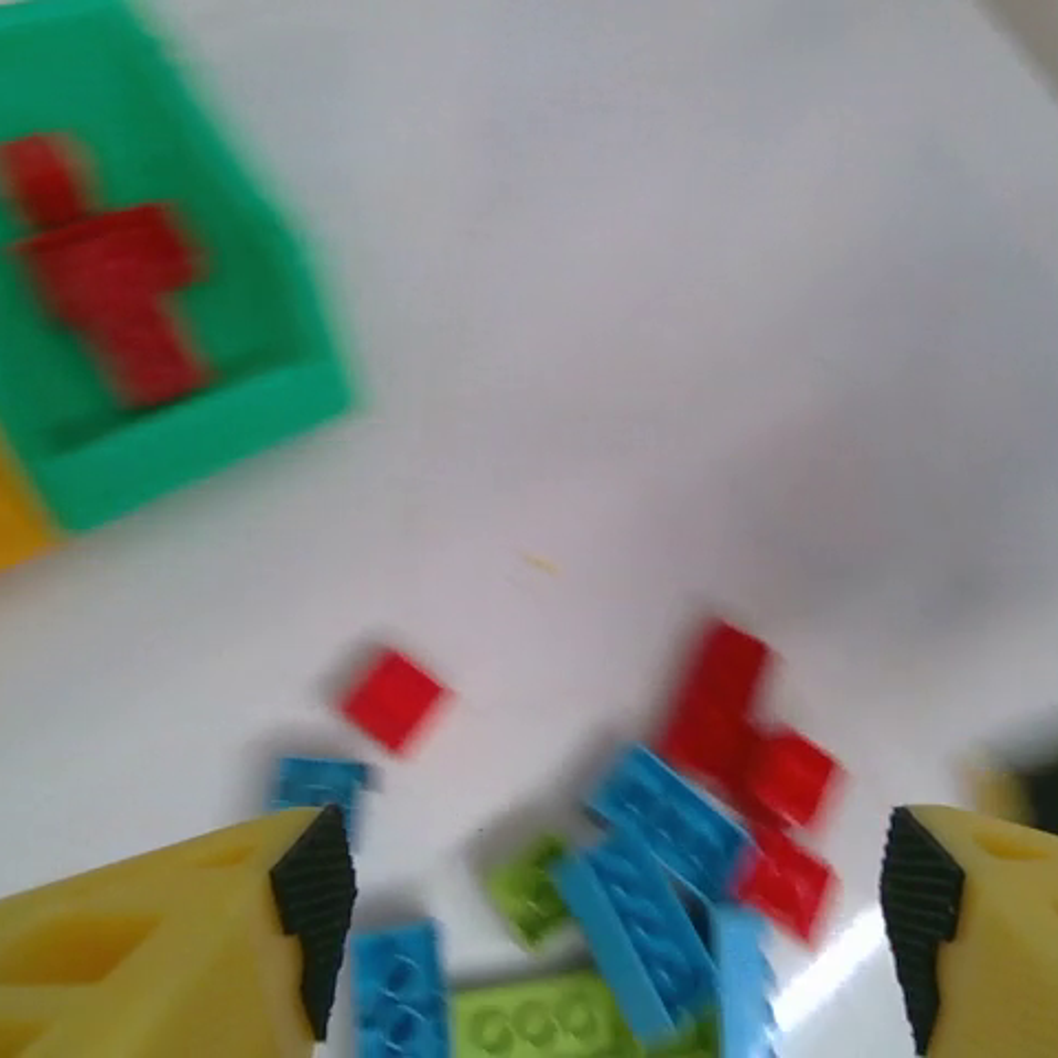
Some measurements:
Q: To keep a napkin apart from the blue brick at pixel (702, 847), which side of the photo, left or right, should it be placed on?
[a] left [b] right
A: a
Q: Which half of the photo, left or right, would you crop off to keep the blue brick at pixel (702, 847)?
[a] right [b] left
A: b
